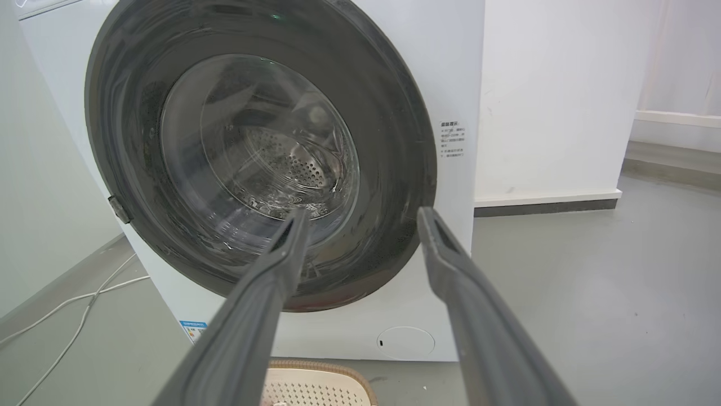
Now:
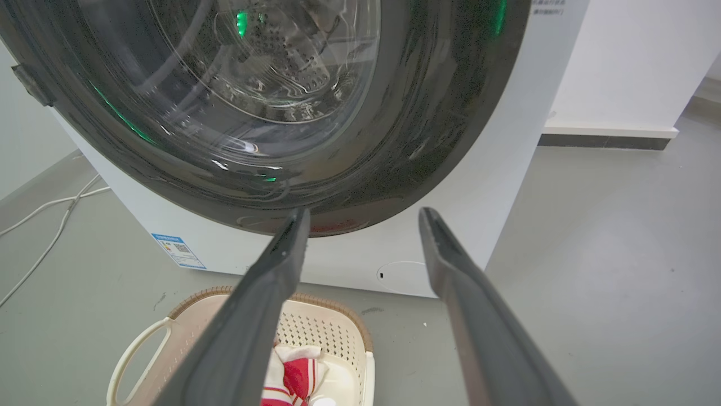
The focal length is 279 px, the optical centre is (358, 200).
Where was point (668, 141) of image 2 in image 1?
[616, 200]
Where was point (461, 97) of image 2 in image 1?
[412, 204]
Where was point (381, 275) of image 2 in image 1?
[380, 343]
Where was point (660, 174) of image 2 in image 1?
[615, 230]
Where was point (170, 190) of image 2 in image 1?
[209, 280]
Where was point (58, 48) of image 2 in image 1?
[142, 184]
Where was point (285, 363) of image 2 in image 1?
out of view
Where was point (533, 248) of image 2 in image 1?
[514, 307]
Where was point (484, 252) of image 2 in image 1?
hidden
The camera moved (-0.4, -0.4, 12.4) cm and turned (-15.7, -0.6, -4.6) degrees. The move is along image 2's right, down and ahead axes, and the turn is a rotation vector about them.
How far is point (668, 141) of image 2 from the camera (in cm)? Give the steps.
Match in image 1: (616, 200)
Lens distortion: too large to triangulate
Depth by eye ≈ 79.3 cm
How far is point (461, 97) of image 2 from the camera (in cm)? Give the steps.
Match in image 1: (412, 204)
Lens distortion: small
Corrected for the turn = (412, 204) rotated by (15.7, 0.6, 4.6) degrees = (419, 131)
Parallax in x = 419 - 461 = -42 px
Pixels from centre = 419 - 358 = 61 px
Depth = (focal length × move right - pixels from centre × move ahead) / parallax = (279 × (-0.4) - 61 × 12.4) / (-42) = (-111.6 - 756.4) / (-42) = -868 / (-42) = 20.7 cm
